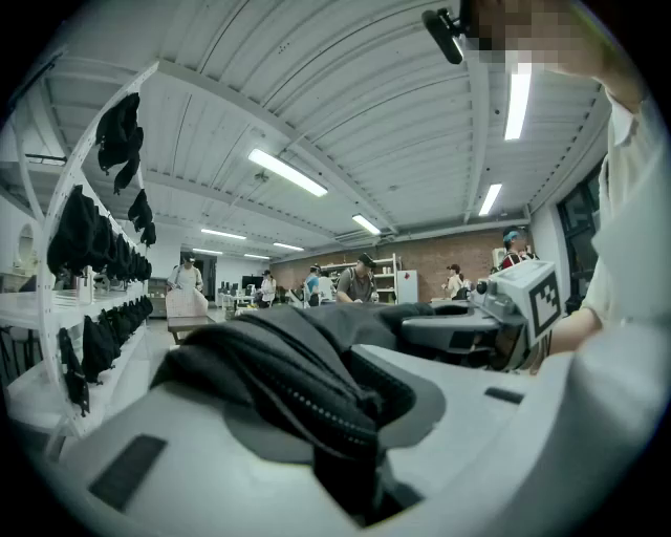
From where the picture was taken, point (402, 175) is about 90.2 inches away.
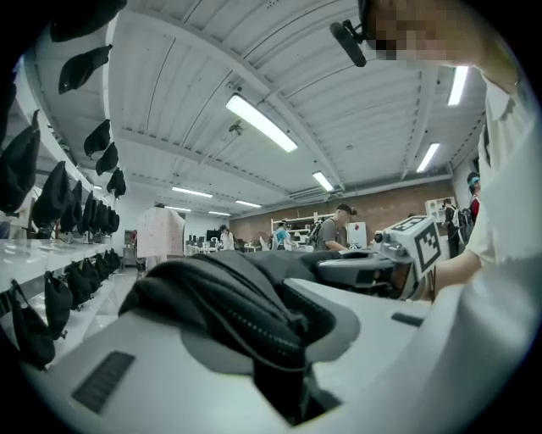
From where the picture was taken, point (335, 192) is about 157.5 inches away.
